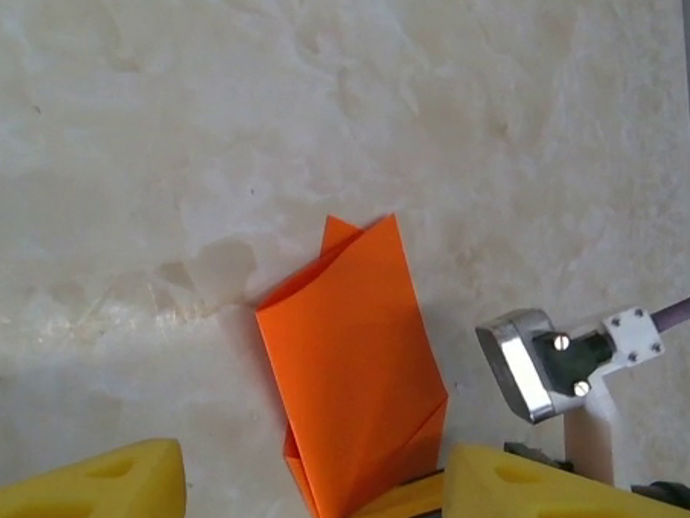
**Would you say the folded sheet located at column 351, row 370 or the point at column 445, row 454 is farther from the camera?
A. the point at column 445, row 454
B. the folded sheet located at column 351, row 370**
A. the point at column 445, row 454

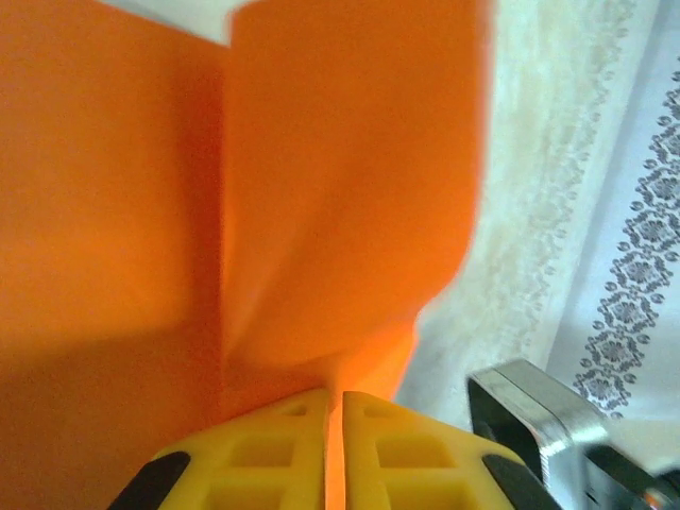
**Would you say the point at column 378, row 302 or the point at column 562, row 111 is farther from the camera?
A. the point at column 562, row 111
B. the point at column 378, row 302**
A. the point at column 562, row 111

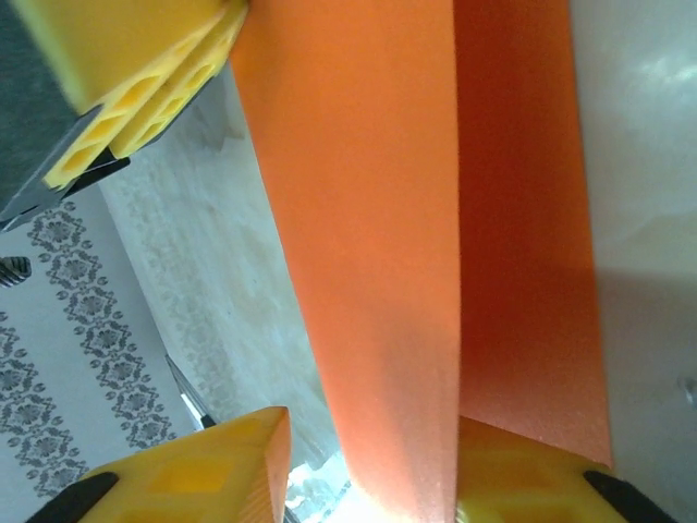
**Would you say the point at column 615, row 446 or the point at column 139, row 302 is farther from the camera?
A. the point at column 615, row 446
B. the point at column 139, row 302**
B. the point at column 139, row 302

